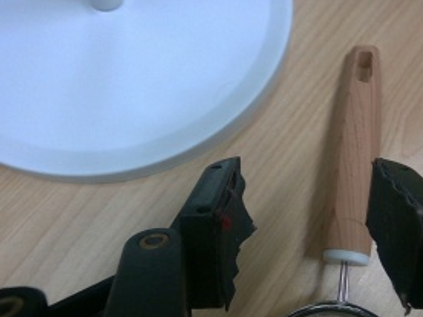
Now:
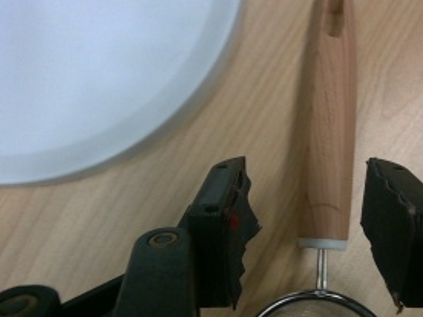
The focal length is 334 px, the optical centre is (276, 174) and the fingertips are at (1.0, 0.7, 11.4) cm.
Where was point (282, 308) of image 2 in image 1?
out of view
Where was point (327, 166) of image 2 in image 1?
[354, 185]
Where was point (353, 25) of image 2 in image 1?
[379, 75]
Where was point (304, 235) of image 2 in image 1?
[327, 247]
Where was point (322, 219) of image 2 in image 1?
[347, 233]
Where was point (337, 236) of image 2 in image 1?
[361, 249]
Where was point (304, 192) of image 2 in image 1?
[331, 208]
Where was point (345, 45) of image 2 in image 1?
[373, 89]
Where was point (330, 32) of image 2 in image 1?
[360, 79]
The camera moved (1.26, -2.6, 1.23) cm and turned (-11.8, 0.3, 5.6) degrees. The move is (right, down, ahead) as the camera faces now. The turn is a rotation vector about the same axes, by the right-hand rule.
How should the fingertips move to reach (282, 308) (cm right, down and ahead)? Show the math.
Same point in image 1: out of view, so can't triangulate
Depth ≈ 14.4 cm
Right of the camera = (x − centre x) × depth / focal length = (282 − 276) × 14.4 / 334 = 0.3 cm
Down from the camera = (y − centre y) × depth / focal length = (308 − 174) × 14.4 / 334 = 5.8 cm
Offset = (right, down, depth) − fingertips = (0.3, 5.8, 14.4) − (1.0, 0.7, 11.4) = (-0.7, 5.1, 3.0) cm
Would the fingertips close on that exact spot? no
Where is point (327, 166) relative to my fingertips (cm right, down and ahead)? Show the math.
Same point in image 1: (354, 185)
Lens distortion: small
Without the rotation = (354, 185) rotated by (11.8, -0.3, -5.6) degrees = (351, 108)
Shift in y = 108 − 166 = -58 px
Pixels from centre = 108 − 174 = -66 px
Depth = (focal length × move down − pixels from centre × move ahead) / shift = (334 × (-2.6) − (-66) × 1.23) / (-58) = (-868.4 − (-81.18)) / (-58) = -787.22 / (-58) = 13.6 cm
Right of the camera = (x − centre x) × depth / focal length = (327 − 276) × 13.6 / 334 = 2.1 cm
Down from the camera = (y − centre y) × depth / focal length = (166 − 174) × 13.6 / 334 = -0.3 cm
Offset = (right, down, depth) − fingertips = (2.1, -0.3, 13.6) − (1.0, 0.7, 11.4) = (1.1, -1.0, 2.2) cm
Would the fingertips close on that exact spot? no
